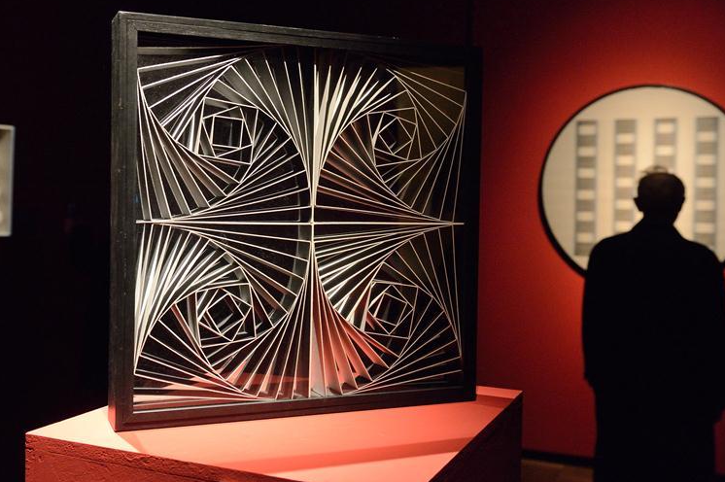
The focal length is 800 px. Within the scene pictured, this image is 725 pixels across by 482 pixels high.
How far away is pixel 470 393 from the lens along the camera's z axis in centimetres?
176

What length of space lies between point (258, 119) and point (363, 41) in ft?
0.87

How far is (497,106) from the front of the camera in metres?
4.02

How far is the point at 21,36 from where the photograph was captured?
357 cm

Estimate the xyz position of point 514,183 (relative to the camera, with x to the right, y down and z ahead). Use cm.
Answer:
(75, -29, 398)

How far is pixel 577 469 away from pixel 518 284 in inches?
36.6

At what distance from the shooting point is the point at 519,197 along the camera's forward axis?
397 cm

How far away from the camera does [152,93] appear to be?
144 cm

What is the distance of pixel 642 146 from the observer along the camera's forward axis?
146 inches

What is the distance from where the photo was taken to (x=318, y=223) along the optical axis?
1595 millimetres

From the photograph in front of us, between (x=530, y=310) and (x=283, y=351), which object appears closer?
(x=283, y=351)

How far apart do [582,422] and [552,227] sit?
95 cm

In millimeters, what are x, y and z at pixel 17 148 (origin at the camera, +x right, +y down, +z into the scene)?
(-1566, -421, 3577)

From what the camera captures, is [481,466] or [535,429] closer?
[481,466]

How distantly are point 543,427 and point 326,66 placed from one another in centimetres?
284

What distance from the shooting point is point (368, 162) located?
65.0 inches

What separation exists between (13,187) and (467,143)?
256 centimetres

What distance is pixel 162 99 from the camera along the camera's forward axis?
1457 mm

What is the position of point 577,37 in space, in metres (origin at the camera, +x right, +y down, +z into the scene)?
(1.03, -0.97, 3.84)

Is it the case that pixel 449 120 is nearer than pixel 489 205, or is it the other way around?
pixel 449 120

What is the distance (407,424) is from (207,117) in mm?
709
